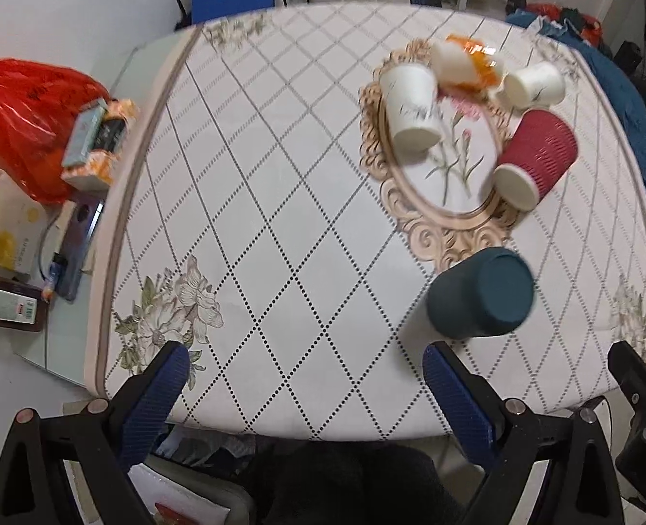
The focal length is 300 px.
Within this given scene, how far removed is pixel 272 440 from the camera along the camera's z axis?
2.931ft

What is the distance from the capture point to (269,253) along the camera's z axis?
30.1 centimetres

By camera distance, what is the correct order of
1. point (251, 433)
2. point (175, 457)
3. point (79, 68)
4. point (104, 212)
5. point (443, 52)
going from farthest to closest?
point (175, 457)
point (79, 68)
point (104, 212)
point (443, 52)
point (251, 433)

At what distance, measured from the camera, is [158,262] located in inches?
12.16

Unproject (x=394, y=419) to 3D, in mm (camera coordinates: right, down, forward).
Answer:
(70, 150, 253)

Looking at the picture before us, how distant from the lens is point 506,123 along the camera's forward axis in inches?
12.54

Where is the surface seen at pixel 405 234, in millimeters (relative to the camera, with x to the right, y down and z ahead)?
(84, -29, 295)

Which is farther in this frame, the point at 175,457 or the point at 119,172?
the point at 175,457

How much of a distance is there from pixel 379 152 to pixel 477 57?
19.5 centimetres

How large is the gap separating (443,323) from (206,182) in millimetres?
298

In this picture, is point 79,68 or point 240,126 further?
point 79,68

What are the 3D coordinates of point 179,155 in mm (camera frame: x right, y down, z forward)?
(-187, -140, 342)

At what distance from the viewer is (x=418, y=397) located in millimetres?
256

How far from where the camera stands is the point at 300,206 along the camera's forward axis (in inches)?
12.22

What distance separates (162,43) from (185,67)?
16.0cm

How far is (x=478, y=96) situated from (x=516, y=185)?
0.17 metres

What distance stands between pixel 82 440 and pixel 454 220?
33.1 centimetres

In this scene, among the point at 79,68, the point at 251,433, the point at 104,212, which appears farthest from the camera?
the point at 79,68

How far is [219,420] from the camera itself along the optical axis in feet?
0.86

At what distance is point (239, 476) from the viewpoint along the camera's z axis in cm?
63.2

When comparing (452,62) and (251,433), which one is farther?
(452,62)

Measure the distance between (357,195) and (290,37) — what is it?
1.038ft

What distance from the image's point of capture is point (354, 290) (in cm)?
28.6
